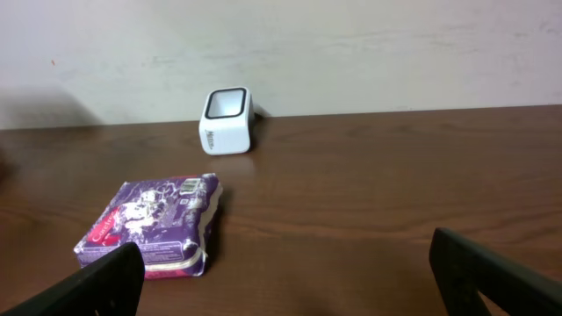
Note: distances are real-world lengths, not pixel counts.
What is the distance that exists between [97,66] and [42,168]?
0.835ft

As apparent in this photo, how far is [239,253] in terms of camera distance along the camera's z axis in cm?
31.8

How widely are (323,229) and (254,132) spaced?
302 millimetres

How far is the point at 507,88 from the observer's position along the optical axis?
517 mm

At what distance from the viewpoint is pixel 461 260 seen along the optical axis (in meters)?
0.08

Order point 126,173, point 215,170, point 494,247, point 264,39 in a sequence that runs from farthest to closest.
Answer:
point 264,39 > point 126,173 > point 215,170 > point 494,247

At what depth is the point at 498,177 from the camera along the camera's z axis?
365 mm

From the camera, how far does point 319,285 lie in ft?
0.89

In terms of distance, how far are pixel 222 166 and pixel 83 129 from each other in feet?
1.62

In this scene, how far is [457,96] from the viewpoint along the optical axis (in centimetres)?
54.1

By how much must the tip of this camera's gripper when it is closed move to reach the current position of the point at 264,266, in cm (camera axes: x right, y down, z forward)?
(-1.4, 8.0, 20.4)

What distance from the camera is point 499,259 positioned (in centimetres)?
7.0

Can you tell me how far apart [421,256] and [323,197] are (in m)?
0.14

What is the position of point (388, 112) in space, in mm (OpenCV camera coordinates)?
(225, -90, 580)

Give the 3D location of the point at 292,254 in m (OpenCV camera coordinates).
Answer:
(0.016, 0.105, 0.307)

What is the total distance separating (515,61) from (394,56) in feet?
0.66

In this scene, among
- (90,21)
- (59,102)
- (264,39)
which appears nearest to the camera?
(264,39)

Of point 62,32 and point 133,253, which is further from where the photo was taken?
point 62,32

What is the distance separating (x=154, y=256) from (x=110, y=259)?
0.710 ft

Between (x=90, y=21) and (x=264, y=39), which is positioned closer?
(x=264, y=39)

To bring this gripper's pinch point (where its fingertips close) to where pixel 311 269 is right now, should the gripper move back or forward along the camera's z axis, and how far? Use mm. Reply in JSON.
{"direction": "forward", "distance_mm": 192}

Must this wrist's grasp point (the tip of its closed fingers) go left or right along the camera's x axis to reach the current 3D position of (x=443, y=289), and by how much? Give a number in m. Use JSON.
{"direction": "right", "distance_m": 0.052}

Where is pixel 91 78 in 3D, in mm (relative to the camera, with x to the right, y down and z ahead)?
(-446, -187, 675)

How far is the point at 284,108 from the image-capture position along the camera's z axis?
0.62 meters

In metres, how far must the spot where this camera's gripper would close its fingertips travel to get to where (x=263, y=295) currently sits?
0.20

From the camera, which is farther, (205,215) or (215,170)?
(215,170)

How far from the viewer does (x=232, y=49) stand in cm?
57.6
